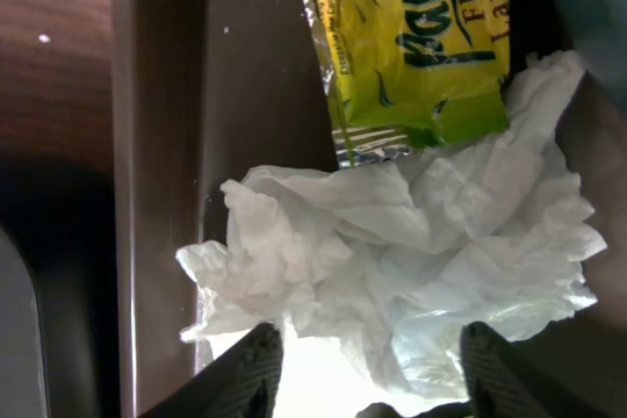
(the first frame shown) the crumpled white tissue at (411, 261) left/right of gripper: right
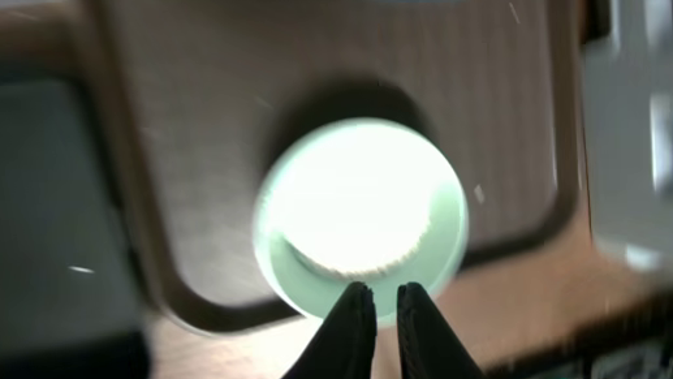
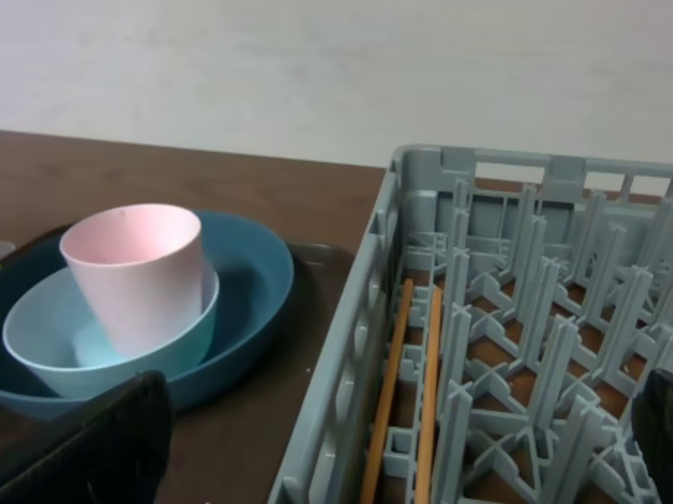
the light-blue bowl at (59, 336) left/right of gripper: left
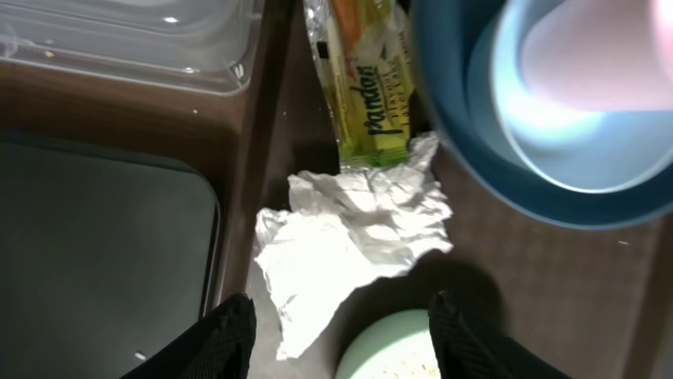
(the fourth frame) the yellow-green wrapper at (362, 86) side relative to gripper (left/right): right
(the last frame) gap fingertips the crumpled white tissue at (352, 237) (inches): 3
